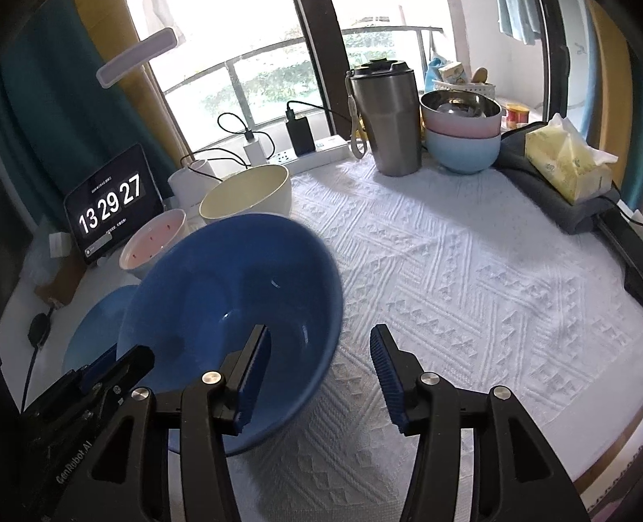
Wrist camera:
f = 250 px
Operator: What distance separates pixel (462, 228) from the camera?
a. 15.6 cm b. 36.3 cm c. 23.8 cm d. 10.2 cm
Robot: c
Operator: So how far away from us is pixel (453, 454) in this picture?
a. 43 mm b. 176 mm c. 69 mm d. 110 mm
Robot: a
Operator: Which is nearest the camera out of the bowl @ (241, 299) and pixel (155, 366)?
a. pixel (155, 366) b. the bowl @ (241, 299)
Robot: a
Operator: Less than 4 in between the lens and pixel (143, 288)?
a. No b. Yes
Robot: a
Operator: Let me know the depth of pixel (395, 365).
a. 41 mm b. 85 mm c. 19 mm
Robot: b
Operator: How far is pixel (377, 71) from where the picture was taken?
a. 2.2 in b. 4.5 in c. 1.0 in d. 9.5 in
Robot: d
